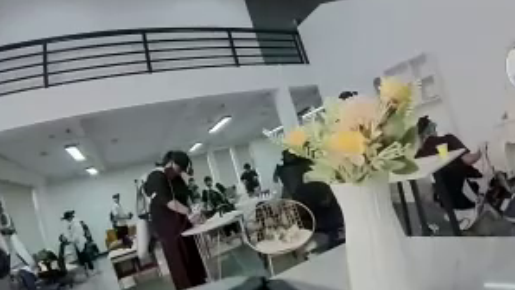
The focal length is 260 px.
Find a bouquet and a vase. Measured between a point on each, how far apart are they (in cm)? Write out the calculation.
Bouquet: at (362, 138), depth ≈ 28.6 cm
Vase: at (381, 270), depth ≈ 29.4 cm
Gap in the image plane ≈ 16.7 cm
Depth gap = 29.4 − 28.6 = 0.8 cm
Distance = √(gap in the image plane² + depth gap²) = √(16.7² + 0.8²) = 16.7 cm
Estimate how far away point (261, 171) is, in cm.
733.3
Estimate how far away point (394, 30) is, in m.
3.327
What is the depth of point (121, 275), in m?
3.020
